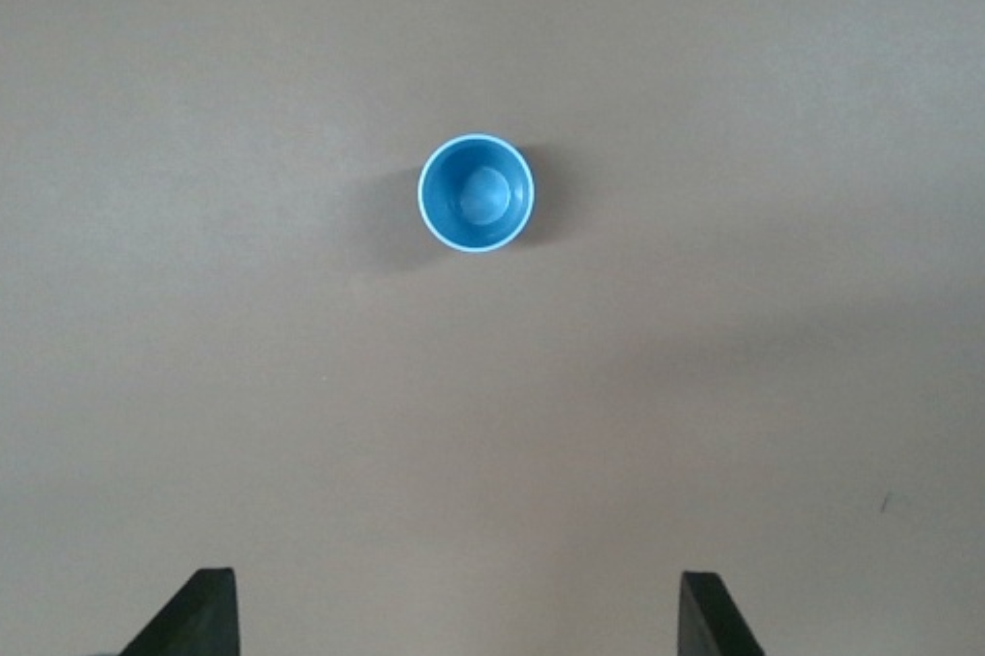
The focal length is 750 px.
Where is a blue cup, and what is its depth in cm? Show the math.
Position in the image: (475, 188)
Edge pixels: (418, 193), (533, 193)
Span in the image = 533 - 418 = 115 px
Actual span ≈ 8.3 cm
Depth = focal length · actual span / span in the image = 750 · 8.3 / 115 = 54.1 cm
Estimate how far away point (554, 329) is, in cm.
62.1
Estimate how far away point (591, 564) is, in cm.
65.6
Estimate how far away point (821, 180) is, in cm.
60.4
